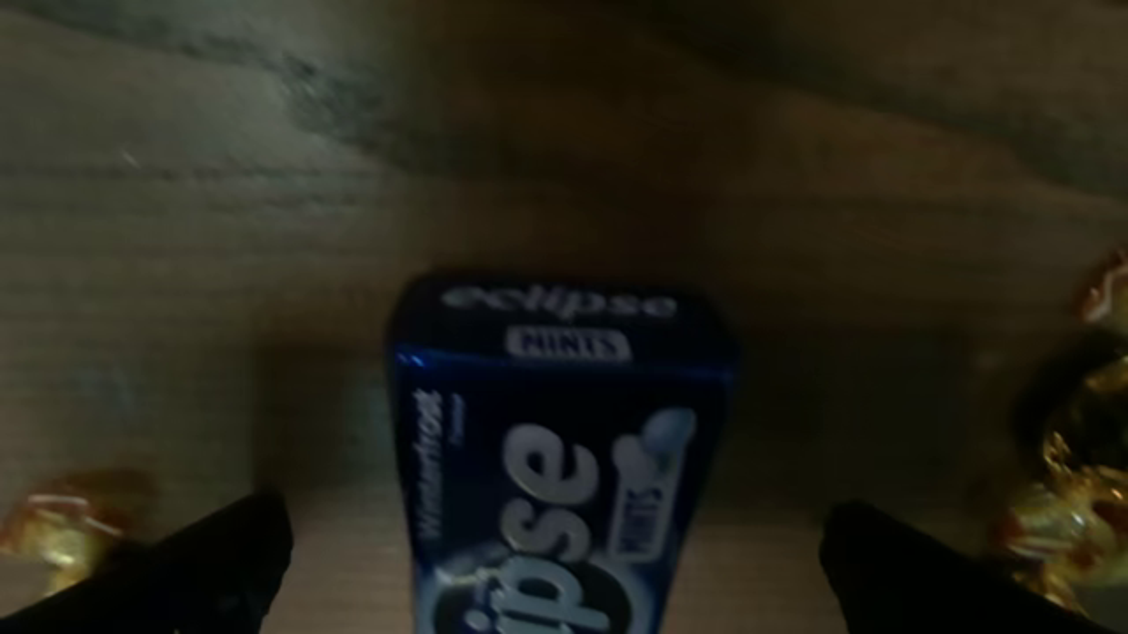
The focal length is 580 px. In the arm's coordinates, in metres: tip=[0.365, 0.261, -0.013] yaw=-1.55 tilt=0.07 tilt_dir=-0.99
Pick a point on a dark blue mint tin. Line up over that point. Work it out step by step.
Dark blue mint tin: at (563, 476)
Going straight down, the gripper lands at: (562, 499)
Gap right in the picture ≈ -0.002 m
Gap up in the picture ≈ 0.026 m
Picture right, in the arm's axes = (cos(yaw), sin(yaw)) = (cos(-1.55), sin(-1.55)) = (0.021, -1.000)
Picture up, in the arm's axes = (-sin(yaw), cos(yaw)) = (1.000, 0.021)
Move = gap right · picture right + gap up · picture up = -0.002 · (0.021, -1.000) + 0.026 · (1.000, 0.021) = (0.026, 0.003) m
New position = tip + move = (0.365, 0.261) + (0.026, 0.003) = (0.391, 0.264) m
Length of the move = √(0.026² + 0.003²) = 0.026 m
Lined up to begin with (within 0.02 m)? 0.026 ≥ 0.02, so no
